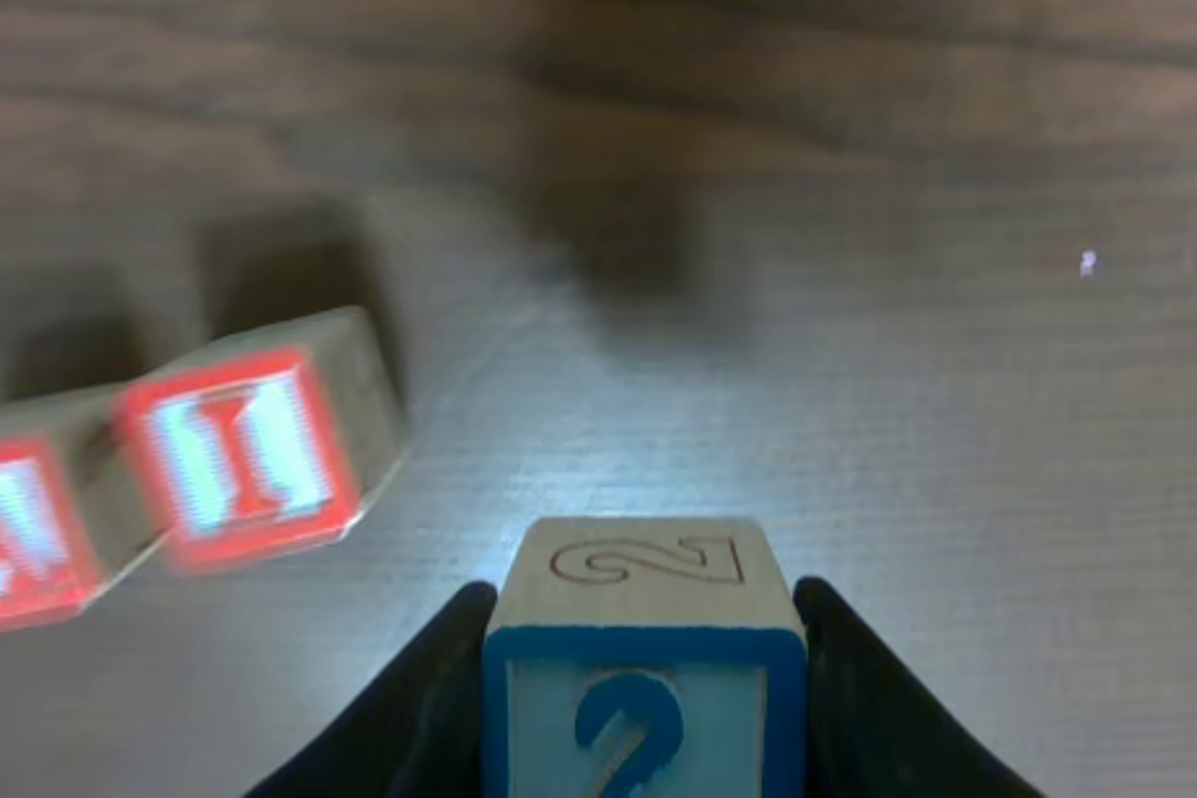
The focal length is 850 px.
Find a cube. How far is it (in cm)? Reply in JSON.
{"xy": [643, 656], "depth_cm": 7.6}
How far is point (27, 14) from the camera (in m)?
0.142
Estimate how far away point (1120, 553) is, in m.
0.166
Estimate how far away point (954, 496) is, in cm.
16.3
